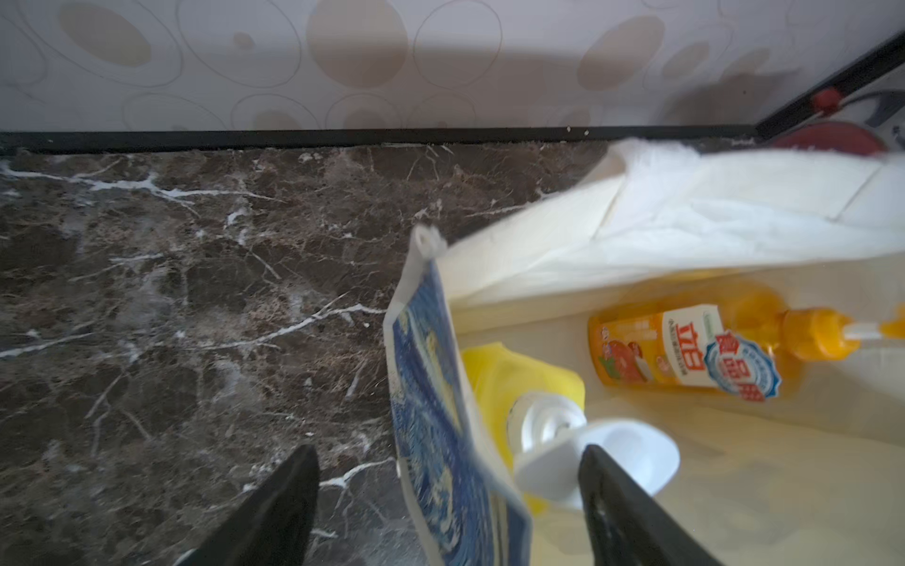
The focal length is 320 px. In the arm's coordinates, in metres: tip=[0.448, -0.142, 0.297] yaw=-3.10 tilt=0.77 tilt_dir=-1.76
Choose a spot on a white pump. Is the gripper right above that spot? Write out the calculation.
White pump: pixel (548, 465)
Going straight down, the gripper lands at: (397, 400)
Gap right in the image ~ 0.029 m
Gap up in the image ~ -0.001 m
Image right, in the arm's axes = (cos(yaw), sin(yaw)) = (cos(-3.10), sin(-3.10)) = (-0.999, -0.042)
Image up, in the arm's axes = (-sin(yaw), cos(yaw)) = (0.042, -0.999)
Move = gap right * image right + gap up * image up = 0.029 * (-0.999, -0.042) + (-0.001) * (0.042, -0.999) = (-0.029, 0.000) m
Goal = tip + move = (0.448, -0.142) + (-0.029, 0.000) = (0.419, -0.142) m
Distance to move = sqrt((-0.029)**2 + 0.000**2) = 0.029 m
Lined up (within 0.02 m)? 0.029 >= 0.02, so no
